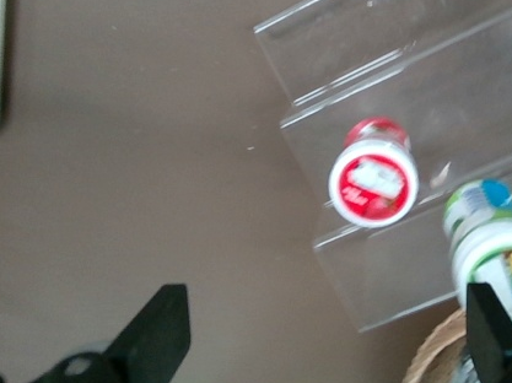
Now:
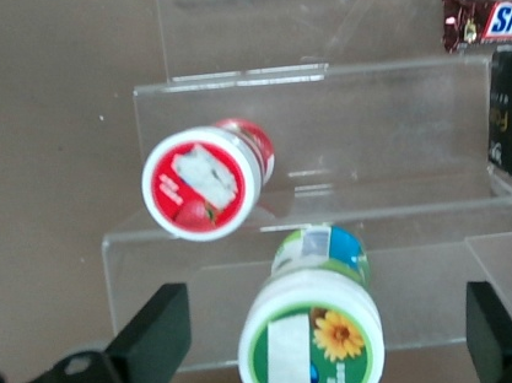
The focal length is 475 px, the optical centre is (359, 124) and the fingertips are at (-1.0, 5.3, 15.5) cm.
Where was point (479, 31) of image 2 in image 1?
out of view
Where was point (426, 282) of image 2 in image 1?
out of view
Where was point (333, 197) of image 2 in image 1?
[467, 153]
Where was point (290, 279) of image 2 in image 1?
[474, 236]
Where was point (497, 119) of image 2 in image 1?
out of view
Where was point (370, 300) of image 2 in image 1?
out of view
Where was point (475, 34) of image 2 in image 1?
out of view
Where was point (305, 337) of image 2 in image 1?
[502, 273]
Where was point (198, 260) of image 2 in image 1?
[387, 238]
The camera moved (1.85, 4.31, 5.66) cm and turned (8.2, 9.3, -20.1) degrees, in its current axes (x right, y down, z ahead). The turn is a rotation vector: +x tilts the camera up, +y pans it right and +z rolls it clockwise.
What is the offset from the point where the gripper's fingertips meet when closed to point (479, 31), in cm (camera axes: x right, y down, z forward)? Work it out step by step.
In image 1: out of view, so can't triangulate
Estimated depth ≈ 35.7 cm
Right of the camera = (x - centre x) * depth / focal length = (479 - 359) * 35.7 / 475 = 9.0 cm
Down from the camera = (y - centre y) * depth / focal length = (31 - 124) * 35.7 / 475 = -7.0 cm
From the fingertips = (right, down, depth) - fingertips = (9.0, -7.0, 35.7) - (-1.0, 5.3, 15.5) = (10.0, -12.3, 20.2) cm
If I closed now, would that point be between the fingertips? no
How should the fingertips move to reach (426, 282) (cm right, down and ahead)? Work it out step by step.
In image 1: out of view, so can't triangulate
Estimated depth ≈ 26.8 cm
Right of the camera = (x - centre x) * depth / focal length = (426 - 359) * 26.8 / 475 = 3.8 cm
Down from the camera = (y - centre y) * depth / focal length = (282 - 124) * 26.8 / 475 = 8.9 cm
From the fingertips = (right, down, depth) - fingertips = (3.8, 8.9, 26.8) - (-1.0, 5.3, 15.5) = (4.8, 3.6, 11.3) cm
If I closed now, would that point be between the fingertips? no
